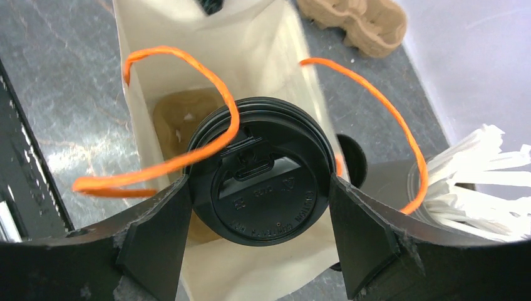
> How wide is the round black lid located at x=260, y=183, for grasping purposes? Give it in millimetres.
65 millimetres.
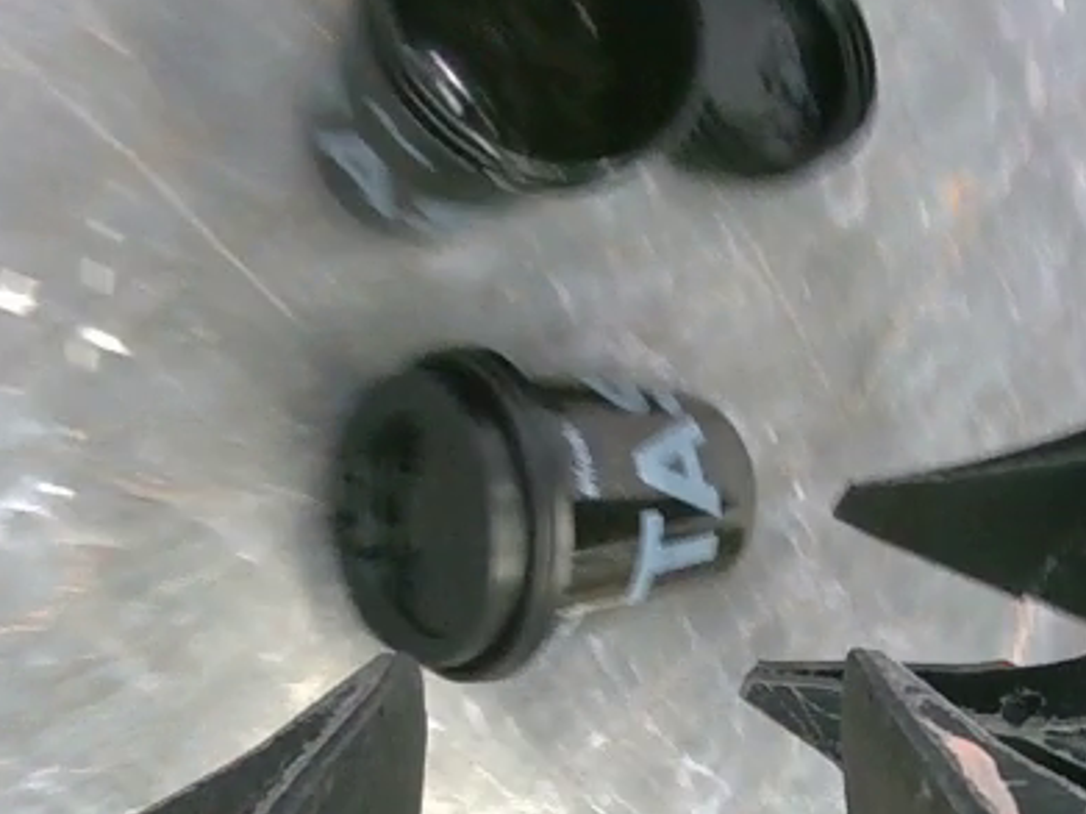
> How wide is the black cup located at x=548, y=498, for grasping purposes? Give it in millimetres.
74 millimetres.
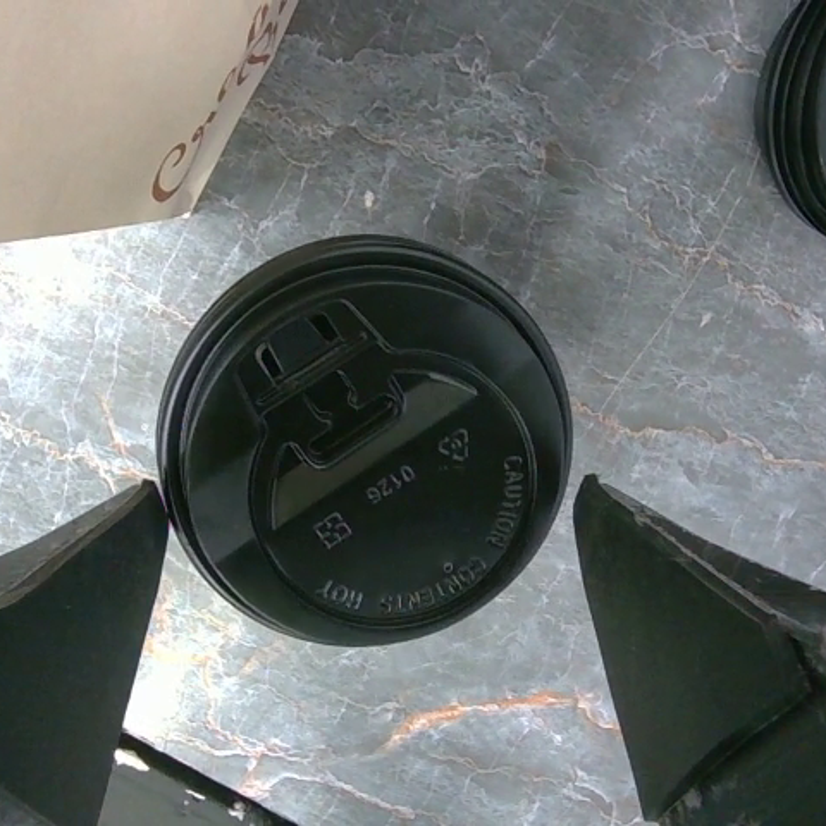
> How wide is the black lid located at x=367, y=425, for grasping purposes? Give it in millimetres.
81 millimetres.
